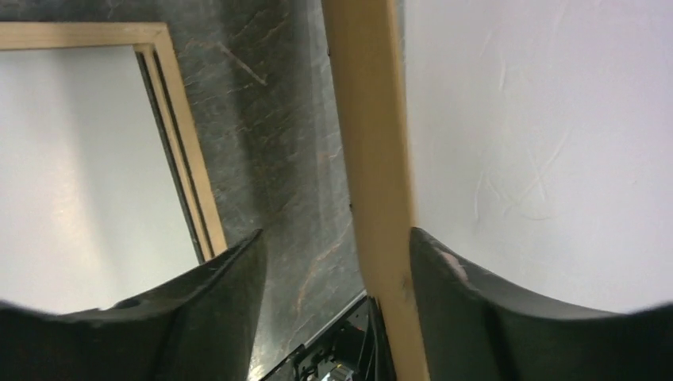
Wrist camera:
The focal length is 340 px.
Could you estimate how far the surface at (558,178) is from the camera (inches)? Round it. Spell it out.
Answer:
twenty-three inches
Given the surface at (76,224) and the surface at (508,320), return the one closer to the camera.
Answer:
the surface at (508,320)
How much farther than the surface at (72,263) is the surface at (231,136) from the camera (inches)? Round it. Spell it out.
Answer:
four inches
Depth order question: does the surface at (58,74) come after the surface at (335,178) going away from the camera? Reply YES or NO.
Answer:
NO
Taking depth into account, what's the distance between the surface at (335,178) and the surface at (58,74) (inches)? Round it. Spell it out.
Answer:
fourteen inches
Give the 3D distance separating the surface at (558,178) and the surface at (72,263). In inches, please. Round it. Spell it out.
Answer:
twenty-six inches
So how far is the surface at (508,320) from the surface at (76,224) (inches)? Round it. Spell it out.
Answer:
twelve inches
